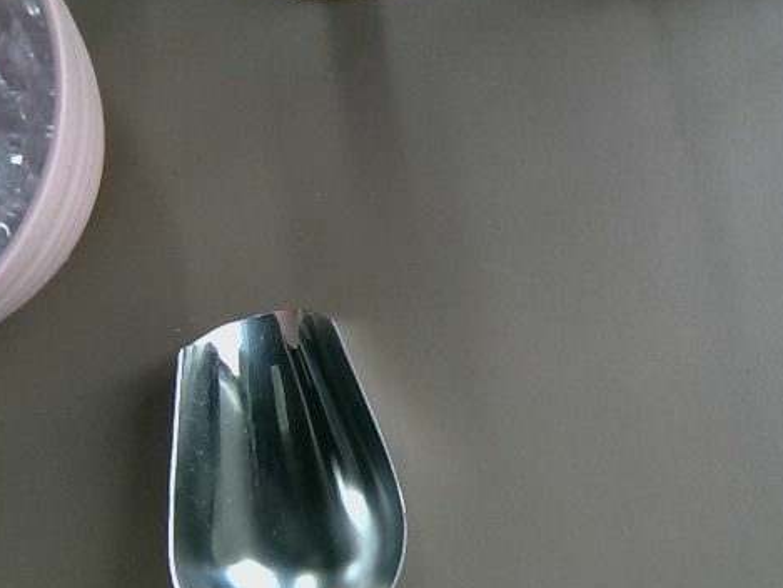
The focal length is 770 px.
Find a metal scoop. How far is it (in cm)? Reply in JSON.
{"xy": [287, 486], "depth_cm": 33.6}
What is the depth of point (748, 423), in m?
0.354
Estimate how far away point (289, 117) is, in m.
0.359
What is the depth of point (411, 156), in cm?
35.8
